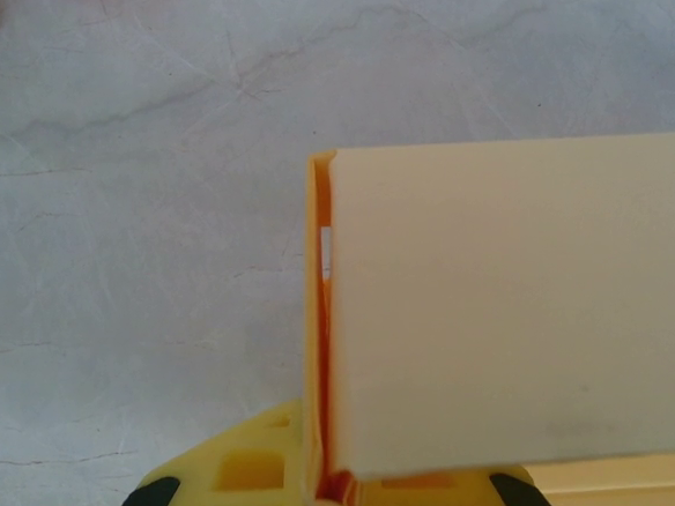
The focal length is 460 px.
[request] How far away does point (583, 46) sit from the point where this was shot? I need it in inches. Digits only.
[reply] 7.0
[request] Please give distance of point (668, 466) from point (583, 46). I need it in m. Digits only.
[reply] 0.149
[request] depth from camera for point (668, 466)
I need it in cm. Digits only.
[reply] 12.8
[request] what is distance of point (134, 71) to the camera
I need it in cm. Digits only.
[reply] 15.7
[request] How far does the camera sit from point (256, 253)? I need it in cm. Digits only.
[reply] 15.0
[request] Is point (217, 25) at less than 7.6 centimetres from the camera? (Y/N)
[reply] N
